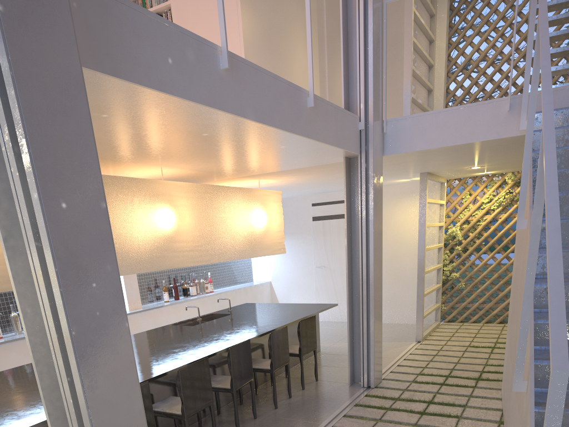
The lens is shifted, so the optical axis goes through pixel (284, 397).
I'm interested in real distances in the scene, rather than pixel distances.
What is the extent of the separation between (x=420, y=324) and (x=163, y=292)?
210 centimetres

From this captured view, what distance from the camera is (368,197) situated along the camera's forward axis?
92.5 inches

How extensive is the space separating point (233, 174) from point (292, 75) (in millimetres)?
910

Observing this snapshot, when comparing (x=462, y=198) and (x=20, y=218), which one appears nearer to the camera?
(x=20, y=218)

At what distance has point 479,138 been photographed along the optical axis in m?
2.16

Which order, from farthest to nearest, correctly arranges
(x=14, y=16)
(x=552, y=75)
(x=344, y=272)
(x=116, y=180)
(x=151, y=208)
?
(x=344, y=272)
(x=552, y=75)
(x=151, y=208)
(x=116, y=180)
(x=14, y=16)

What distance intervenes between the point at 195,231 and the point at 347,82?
105 cm

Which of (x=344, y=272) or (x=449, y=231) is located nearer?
(x=449, y=231)

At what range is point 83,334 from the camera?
3.07 ft

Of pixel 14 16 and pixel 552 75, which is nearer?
pixel 14 16

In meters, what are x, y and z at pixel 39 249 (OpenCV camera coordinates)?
(-0.47, -0.29, 0.88)

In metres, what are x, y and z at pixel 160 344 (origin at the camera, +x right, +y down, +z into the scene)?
(-0.65, -0.28, 2.42)

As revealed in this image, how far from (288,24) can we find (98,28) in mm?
2481

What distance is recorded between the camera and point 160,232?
2.25m

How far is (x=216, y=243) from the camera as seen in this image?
2.63 meters

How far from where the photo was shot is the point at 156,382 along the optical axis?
2.08 meters

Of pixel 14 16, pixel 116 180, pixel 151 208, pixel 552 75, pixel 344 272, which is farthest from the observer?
pixel 344 272

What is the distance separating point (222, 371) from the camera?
98.4 inches

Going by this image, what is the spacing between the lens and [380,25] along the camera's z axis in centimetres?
215

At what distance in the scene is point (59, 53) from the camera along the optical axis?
0.83m

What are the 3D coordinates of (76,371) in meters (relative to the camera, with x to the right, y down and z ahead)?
(-0.43, -0.05, 0.94)

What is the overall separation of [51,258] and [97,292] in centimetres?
11

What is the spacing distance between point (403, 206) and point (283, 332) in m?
2.36
